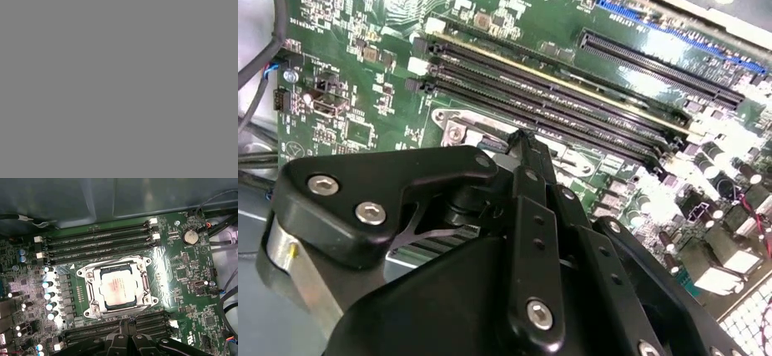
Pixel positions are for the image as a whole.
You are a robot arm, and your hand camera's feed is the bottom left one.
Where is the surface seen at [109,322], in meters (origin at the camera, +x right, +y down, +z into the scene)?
(-0.013, 0.072, 0.199)

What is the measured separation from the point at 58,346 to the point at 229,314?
253mm

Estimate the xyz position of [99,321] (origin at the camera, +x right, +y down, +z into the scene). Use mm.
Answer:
(-26, 72, 200)

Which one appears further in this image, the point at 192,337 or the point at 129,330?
the point at 192,337

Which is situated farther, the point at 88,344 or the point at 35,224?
the point at 35,224

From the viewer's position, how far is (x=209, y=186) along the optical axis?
0.157m

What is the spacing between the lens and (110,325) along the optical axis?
0.198 metres

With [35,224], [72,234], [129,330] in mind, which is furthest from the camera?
[72,234]

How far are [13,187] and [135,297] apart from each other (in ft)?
0.552

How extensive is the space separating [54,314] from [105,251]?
106 millimetres

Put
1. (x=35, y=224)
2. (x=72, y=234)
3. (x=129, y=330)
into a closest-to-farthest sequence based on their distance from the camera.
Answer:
(x=129, y=330)
(x=35, y=224)
(x=72, y=234)

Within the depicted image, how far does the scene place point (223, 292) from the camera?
191 millimetres

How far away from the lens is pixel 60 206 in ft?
0.484

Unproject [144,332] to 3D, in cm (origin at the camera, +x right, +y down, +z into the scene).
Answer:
(3.6, 8.7, 19.9)

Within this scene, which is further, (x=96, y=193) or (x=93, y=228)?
(x=93, y=228)

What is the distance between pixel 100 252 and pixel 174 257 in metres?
0.105

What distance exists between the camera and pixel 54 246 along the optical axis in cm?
19.5

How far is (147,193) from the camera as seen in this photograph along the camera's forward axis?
149mm

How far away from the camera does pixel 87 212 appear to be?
0.565ft

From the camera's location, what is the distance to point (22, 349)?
175 millimetres

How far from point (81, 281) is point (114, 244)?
6.7 cm

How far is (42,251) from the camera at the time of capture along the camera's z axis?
18.5 centimetres

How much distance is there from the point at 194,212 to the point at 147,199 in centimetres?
8.9
